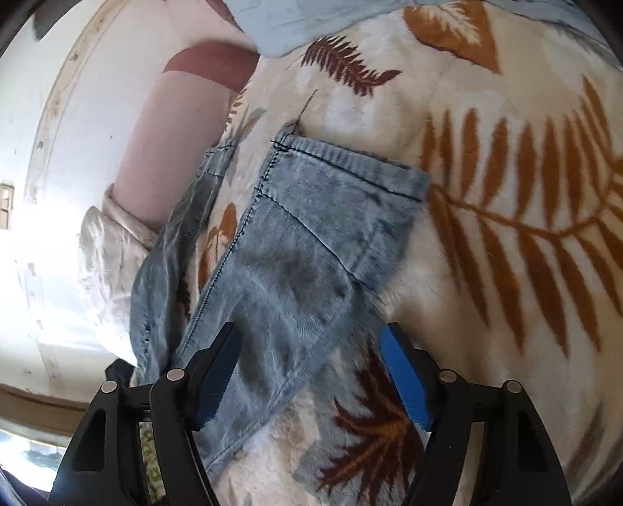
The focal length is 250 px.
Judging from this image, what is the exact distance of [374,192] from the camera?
0.117 metres

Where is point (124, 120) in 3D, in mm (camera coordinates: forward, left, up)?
(498, 555, 403)

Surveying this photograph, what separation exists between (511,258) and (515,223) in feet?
0.051

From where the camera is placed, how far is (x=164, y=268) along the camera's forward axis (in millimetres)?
334

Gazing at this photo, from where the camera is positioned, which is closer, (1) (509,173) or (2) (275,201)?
(1) (509,173)

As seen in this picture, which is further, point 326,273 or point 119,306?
point 119,306

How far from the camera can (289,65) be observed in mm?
286

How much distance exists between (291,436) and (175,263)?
0.929 ft

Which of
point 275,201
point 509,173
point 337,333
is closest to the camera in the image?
point 509,173

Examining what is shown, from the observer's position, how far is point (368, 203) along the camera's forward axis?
0.393 ft

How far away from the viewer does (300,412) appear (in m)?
0.144

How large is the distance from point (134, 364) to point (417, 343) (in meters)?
0.699

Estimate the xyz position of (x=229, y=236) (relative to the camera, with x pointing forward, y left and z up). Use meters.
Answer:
(0.277, 0.095, 0.019)

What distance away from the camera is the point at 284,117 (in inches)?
9.70

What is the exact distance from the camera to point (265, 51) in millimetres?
325

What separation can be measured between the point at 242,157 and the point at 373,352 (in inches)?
11.12

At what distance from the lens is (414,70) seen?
130 millimetres

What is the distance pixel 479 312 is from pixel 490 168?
0.221 feet

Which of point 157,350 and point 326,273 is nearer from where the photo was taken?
point 326,273

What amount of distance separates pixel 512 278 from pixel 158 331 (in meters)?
0.428

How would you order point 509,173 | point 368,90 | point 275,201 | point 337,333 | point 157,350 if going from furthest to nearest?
point 157,350, point 275,201, point 368,90, point 337,333, point 509,173

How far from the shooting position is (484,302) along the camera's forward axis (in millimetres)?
84

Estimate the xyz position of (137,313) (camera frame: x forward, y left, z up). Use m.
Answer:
(0.408, 0.362, -0.123)
